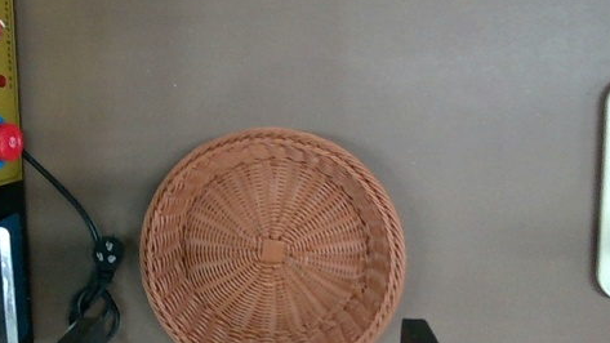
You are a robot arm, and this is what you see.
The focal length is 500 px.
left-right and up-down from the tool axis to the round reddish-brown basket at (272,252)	Left by 1.2 cm; down by 11.9 cm.
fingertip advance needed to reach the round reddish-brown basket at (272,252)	41.1 cm.
